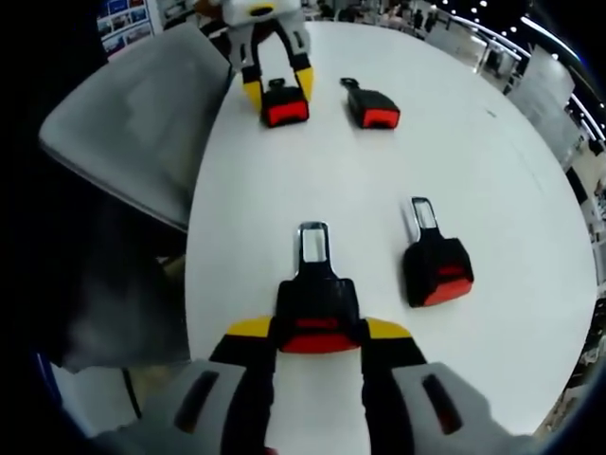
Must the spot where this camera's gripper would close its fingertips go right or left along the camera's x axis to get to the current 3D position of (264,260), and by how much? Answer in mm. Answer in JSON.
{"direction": "left", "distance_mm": 38}

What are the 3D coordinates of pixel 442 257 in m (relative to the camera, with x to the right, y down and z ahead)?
(0.095, 0.018, 0.119)

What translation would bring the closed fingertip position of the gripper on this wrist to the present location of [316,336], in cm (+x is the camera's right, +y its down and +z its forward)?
(0.0, -0.3, -2.3)

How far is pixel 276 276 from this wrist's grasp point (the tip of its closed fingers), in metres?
0.045

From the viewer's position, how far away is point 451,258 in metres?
0.118

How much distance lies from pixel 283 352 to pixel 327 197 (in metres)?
0.126

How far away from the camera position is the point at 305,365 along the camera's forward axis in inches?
4.67

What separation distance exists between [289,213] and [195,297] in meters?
0.106

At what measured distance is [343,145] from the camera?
0.652ft

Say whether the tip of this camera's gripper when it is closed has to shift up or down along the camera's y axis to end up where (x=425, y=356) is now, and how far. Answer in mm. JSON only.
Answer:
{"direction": "down", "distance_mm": 36}

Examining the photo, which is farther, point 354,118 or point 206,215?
point 354,118

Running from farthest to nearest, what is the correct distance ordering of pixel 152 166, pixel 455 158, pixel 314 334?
pixel 455 158 → pixel 152 166 → pixel 314 334

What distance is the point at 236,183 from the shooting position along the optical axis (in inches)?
7.12

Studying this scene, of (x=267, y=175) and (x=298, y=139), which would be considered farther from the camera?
(x=298, y=139)

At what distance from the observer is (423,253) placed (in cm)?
12.6

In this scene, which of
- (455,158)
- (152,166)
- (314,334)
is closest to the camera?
(314,334)

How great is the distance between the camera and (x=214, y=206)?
172 millimetres

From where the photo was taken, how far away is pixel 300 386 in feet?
0.367

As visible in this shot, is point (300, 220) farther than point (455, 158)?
No

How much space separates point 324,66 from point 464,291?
1.451 feet

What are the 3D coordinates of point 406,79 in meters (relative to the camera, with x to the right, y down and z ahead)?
(0.211, -0.331, 0.302)

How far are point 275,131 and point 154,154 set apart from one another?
0.145m

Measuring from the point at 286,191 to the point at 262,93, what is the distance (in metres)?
0.149

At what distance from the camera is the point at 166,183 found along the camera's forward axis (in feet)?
0.564

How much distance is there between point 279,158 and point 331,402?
8.67 inches

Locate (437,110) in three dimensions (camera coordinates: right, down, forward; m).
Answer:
(0.224, -0.212, 0.249)

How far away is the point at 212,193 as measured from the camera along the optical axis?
17.7 centimetres
